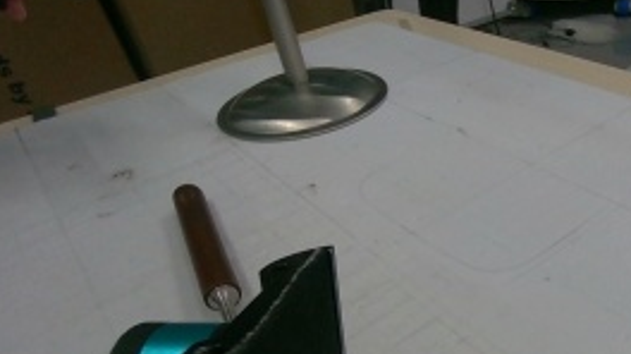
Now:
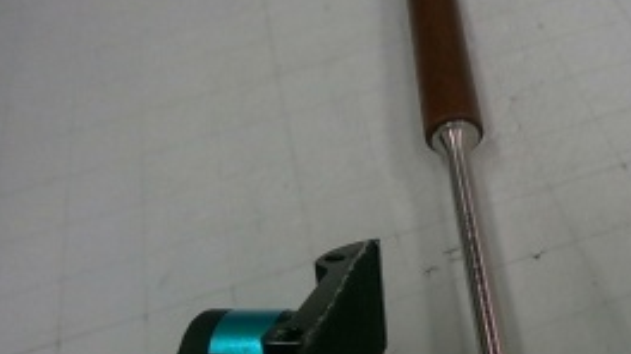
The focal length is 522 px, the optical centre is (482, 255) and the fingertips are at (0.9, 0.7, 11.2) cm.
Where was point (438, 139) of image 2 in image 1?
[212, 300]
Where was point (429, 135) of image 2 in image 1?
[206, 300]
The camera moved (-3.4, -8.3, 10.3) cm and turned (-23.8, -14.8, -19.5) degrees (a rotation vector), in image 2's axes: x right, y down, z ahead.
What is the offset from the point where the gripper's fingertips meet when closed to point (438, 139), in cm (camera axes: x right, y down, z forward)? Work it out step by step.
In image 1: (212, 300)
Lens distortion: small
With the camera's turn undone = (212, 300) rotated by (23.8, 14.8, 19.5) degrees = (388, 14)
Parallax in y = 14 - 139 = -125 px
Pixels from centre = 14 - 255 = -241 px
Depth = (focal length * move down - pixels from centre * move ahead) / parallax = (522 * (-8.3) - (-241) * 10.3) / (-125) = (-4332.6 - (-2482.3)) / (-125) = -1850.3 / (-125) = 14.8 cm
Right of the camera = (x - centre x) * depth / focal length = (438 - 482) * 14.8 / 522 = -1.2 cm
Down from the camera = (y - centre y) * depth / focal length = (139 - 255) * 14.8 / 522 = -3.3 cm
Offset = (right, down, depth) - fingertips = (-1.2, -3.3, 14.8) - (0.9, 0.7, 11.2) = (-2.1, -4.0, 3.6) cm
Between the fingers? no
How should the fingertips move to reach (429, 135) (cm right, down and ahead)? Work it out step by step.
In image 1: (206, 300)
Lens distortion: small
With the camera's turn undone = (206, 300) rotated by (23.8, 14.8, 19.5) degrees = (383, 12)
Parallax in y = 12 - 135 = -123 px
Pixels from centre = 12 - 255 = -243 px
Depth = (focal length * move down - pixels from centre * move ahead) / parallax = (522 * (-8.3) - (-243) * 10.3) / (-123) = (-4332.6 - (-2502.9)) / (-123) = -1829.7 / (-123) = 14.9 cm
Right of the camera = (x - centre x) * depth / focal length = (429 - 482) * 14.9 / 522 = -1.5 cm
Down from the camera = (y - centre y) * depth / focal length = (135 - 255) * 14.9 / 522 = -3.4 cm
Offset = (right, down, depth) - fingertips = (-1.5, -3.4, 14.9) - (0.9, 0.7, 11.2) = (-2.4, -4.1, 3.7) cm
Between the fingers? no
